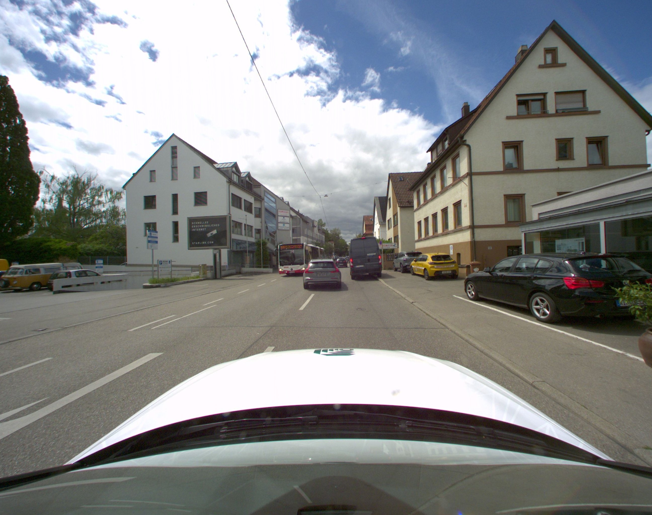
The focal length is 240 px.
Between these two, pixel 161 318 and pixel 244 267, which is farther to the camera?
pixel 244 267

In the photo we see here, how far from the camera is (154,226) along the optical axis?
108 ft

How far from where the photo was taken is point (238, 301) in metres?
9.13

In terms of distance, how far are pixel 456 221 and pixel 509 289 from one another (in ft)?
33.0

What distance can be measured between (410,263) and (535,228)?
8487mm

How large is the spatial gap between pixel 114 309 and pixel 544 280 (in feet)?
40.7

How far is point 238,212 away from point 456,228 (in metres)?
24.9

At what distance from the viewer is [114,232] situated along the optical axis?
1682 inches

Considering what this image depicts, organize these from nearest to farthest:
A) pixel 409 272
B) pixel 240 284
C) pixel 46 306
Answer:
pixel 46 306
pixel 240 284
pixel 409 272

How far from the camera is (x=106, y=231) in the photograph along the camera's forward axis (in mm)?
41884

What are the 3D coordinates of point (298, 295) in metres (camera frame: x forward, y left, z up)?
(9.97, 1.32, -1.58)

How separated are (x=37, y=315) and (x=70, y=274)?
1420 centimetres

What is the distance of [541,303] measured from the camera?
5.15m

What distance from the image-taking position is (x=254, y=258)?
34.3m

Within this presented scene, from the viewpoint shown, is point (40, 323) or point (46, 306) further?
point (46, 306)

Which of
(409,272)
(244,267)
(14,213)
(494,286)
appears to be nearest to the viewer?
(494,286)

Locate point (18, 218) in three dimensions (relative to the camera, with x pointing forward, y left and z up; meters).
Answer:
(30.42, 38.89, 4.59)

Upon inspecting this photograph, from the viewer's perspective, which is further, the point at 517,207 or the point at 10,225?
the point at 10,225

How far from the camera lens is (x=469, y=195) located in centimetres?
1327

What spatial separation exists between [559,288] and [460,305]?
257cm

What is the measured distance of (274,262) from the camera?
38.1 meters

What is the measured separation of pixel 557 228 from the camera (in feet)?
27.1

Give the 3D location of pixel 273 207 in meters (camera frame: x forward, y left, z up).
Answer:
(38.23, 8.92, 7.51)
